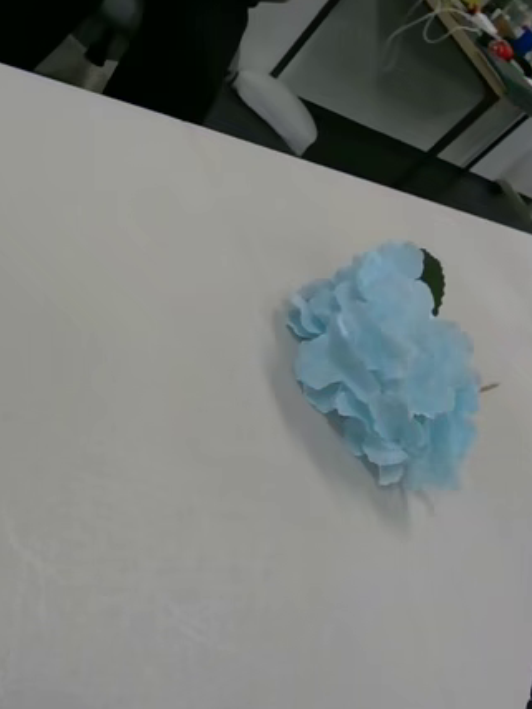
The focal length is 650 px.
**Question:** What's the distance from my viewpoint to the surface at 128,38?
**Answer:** 1.31 m

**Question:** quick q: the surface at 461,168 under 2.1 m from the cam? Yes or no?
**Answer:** no

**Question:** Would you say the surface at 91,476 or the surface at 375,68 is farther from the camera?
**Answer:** the surface at 375,68

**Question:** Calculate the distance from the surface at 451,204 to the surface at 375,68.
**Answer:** 0.81 m

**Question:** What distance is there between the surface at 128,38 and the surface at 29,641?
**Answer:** 1.33 m

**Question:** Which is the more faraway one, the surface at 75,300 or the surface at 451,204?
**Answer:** the surface at 451,204

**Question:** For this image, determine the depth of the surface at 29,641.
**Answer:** 0.24 m

